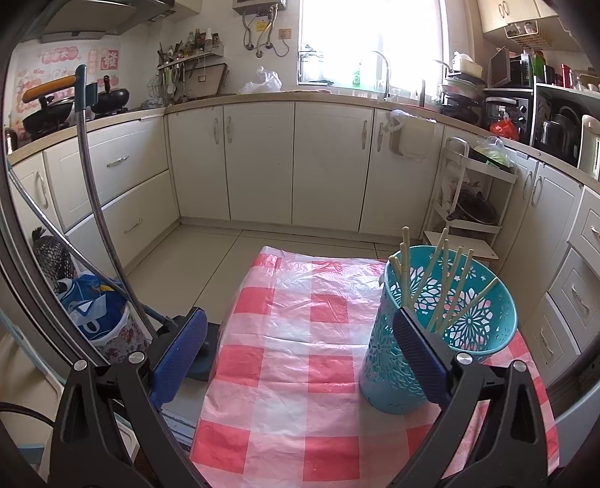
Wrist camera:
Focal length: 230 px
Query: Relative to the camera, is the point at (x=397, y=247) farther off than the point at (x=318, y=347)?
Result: yes
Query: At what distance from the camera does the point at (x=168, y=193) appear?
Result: Roughly 123 cm.
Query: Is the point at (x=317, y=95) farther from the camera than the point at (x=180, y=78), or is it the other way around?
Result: I'd go with the point at (x=180, y=78).
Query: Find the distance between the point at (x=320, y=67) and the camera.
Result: It's about 128 cm away.
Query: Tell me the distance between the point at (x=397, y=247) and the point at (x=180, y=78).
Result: The distance is about 190 cm.
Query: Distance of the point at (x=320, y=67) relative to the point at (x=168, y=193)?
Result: 133 cm or so.
